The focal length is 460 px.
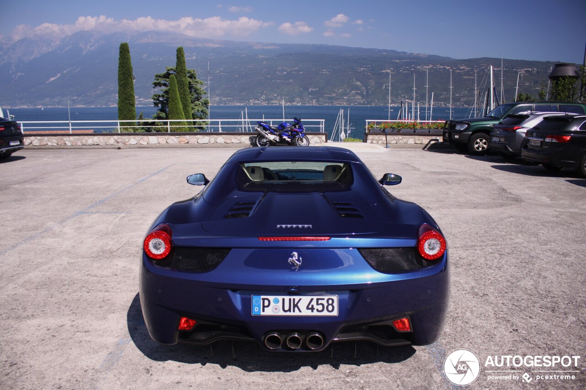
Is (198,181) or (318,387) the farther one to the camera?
(198,181)

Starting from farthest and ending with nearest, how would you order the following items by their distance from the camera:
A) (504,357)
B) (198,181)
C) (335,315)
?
(198,181)
(504,357)
(335,315)

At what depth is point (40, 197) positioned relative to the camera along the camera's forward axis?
883cm

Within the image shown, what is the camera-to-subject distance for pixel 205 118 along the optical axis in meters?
63.3

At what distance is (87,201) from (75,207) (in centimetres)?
57

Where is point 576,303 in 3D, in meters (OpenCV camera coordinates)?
(2.39, 0.91, 3.89)

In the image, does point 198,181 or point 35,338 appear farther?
point 198,181

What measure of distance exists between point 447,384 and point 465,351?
1.49ft

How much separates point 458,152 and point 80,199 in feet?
47.0

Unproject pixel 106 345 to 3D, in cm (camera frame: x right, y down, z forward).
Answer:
(-129, 104, 319)

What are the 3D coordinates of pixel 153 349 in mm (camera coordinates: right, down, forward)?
(-959, 1058, 3162)

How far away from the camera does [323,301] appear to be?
2.46 metres

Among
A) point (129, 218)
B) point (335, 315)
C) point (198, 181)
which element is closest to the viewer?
point (335, 315)

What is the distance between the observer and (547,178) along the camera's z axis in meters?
11.4

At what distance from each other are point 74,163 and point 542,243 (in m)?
13.6

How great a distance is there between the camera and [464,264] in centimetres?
489

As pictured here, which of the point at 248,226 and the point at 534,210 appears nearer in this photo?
the point at 248,226

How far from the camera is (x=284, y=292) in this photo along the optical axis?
246 centimetres

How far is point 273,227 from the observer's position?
266 cm

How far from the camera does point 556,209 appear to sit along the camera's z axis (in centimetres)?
780

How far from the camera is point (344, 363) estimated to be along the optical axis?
2.96 m

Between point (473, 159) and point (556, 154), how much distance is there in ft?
14.2

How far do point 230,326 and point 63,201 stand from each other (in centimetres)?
707
